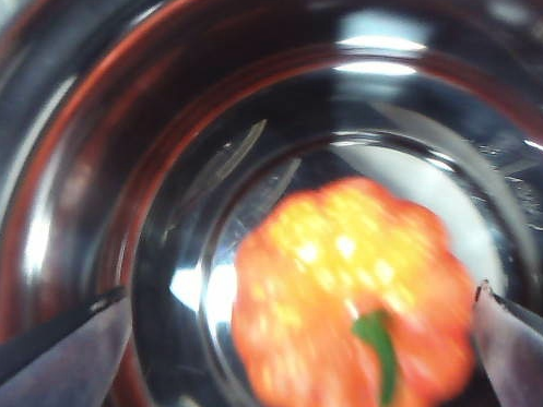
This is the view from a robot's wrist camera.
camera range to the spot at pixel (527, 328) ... 0.09 meters.
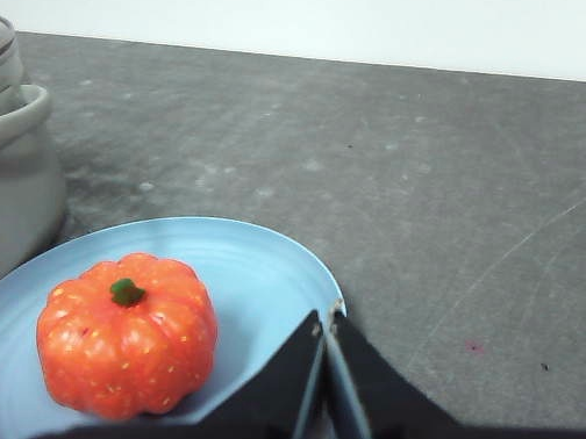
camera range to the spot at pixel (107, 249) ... 0.35 meters.
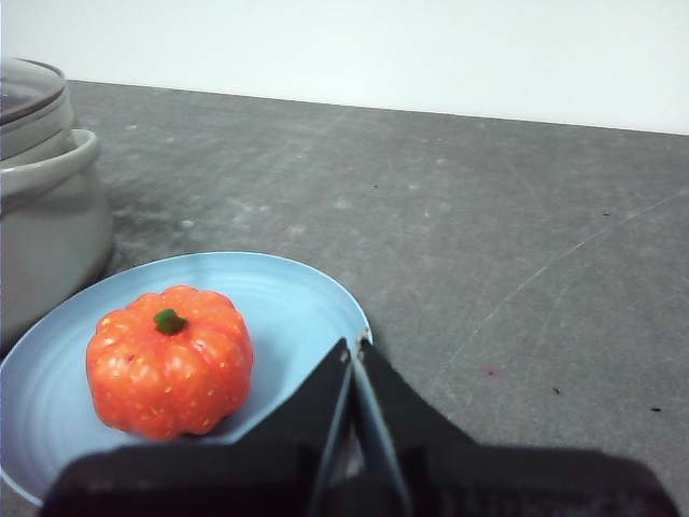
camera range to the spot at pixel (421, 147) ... 0.61 meters.
